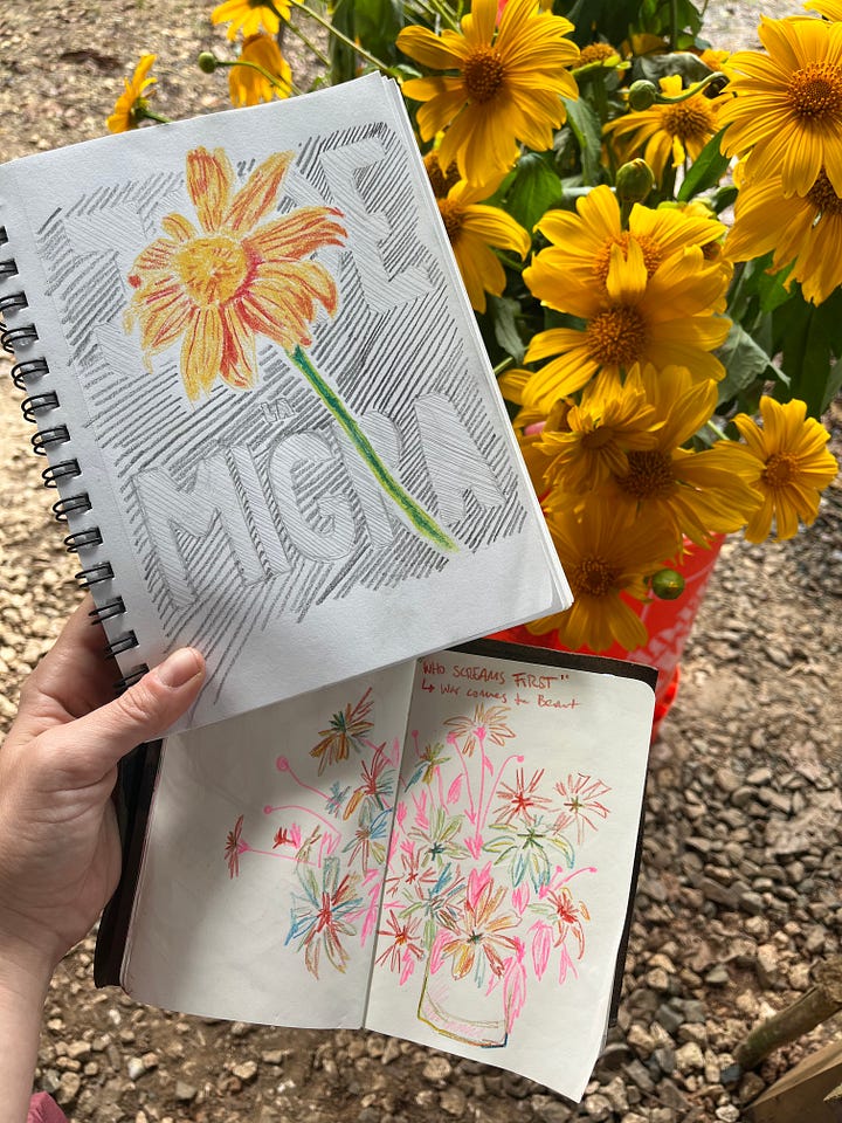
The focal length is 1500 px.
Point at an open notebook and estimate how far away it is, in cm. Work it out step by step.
Pixel: (401, 856)
Endpoints: (111, 913), (640, 814)
Span in pixels = sqrt((640 - 111)^2 + (913 - 814)^2) = 538 px
Physical span ≈ 21.5 cm
Distance = focal length * physical span / span in pixels = 1500 * 21.5 / 538 = 59.9 cm
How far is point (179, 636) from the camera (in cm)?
54.9
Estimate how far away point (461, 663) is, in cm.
60.8
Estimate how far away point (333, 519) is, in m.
0.561
